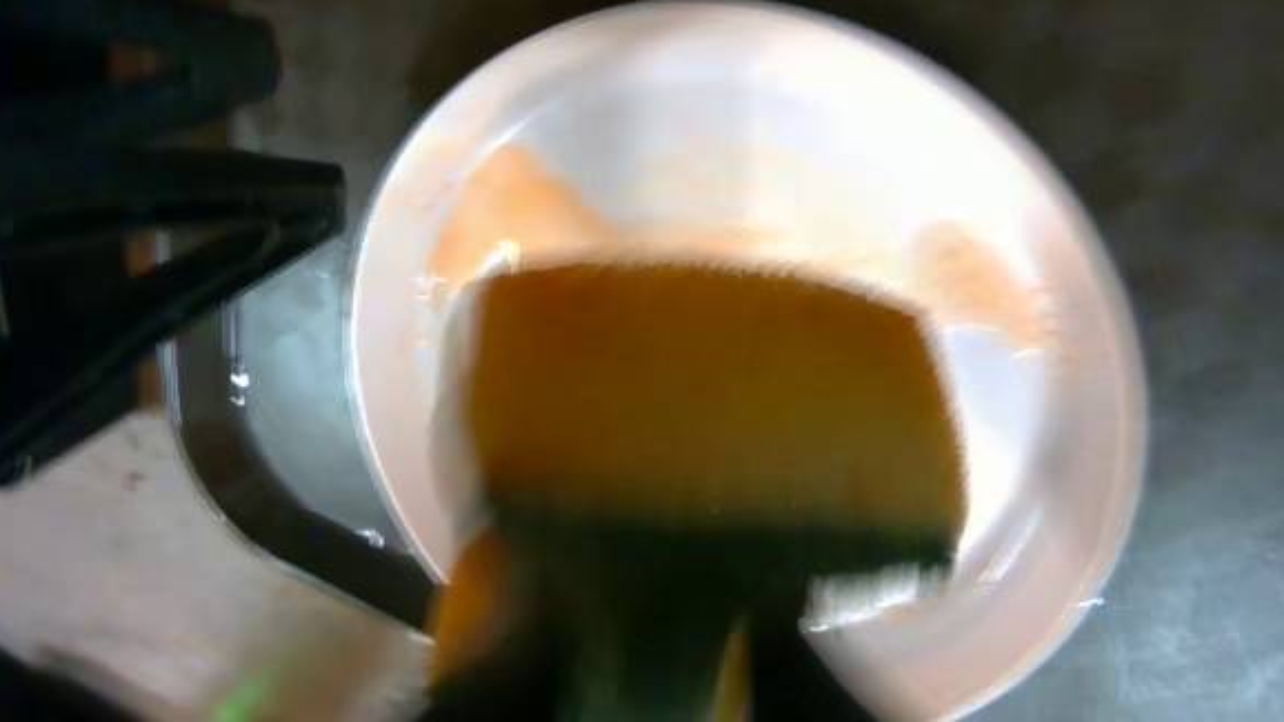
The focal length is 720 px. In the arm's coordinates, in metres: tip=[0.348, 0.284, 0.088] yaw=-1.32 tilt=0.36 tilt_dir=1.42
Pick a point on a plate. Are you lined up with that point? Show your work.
Plate: at (729, 129)
Going straight down, the gripper lands at: (772, 355)
Gap right in the image ≈ -0.013 m
Gap up in the image ≈ 0.055 m
Image right, in the arm's axes = (cos(yaw), sin(yaw)) = (cos(-1.32), sin(-1.32)) = (0.248, -0.969)
Image up, in the arm's axes = (-sin(yaw), cos(yaw)) = (0.969, 0.248)
Move = gap right × image right + gap up × image up = -0.013 × (0.248, -0.969) + 0.055 × (0.969, 0.248) = (0.050, 0.026) m
Goal = tip + move = (0.348, 0.284) + (0.050, 0.026) = (0.398, 0.310) m
Distance to move = √(0.050² + 0.026²) = 0.056 m
Lined up (within 0.02 m)? 0.056 ≥ 0.02, so no
